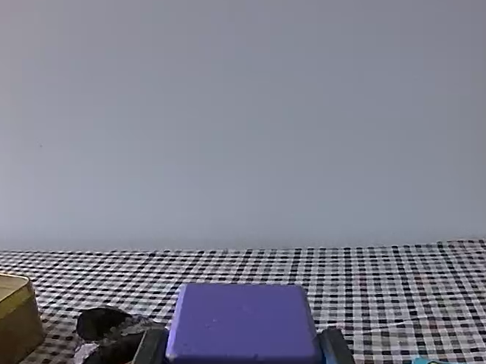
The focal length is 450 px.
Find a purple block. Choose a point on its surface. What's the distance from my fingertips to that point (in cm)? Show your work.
Where the fingertips would meet: at (244, 347), depth ≈ 12.9 cm
Purple block: at (244, 350), depth ≈ 10.6 cm
Ahead = object depth - fingertip depth = 10.6 - 12.9 = -2.3 cm
Right of the fingertips ≈ 0.0 cm
Down from the fingertips ≈ -0.6 cm
Total distance = sqrt(ahead^2 + right^2 + down^2) = sqrt((-2.3)^2 + 0.0^2 + (-0.6)^2) = 2.4 cm
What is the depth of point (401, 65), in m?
0.445
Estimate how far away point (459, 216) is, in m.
0.483
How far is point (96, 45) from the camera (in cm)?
48.0
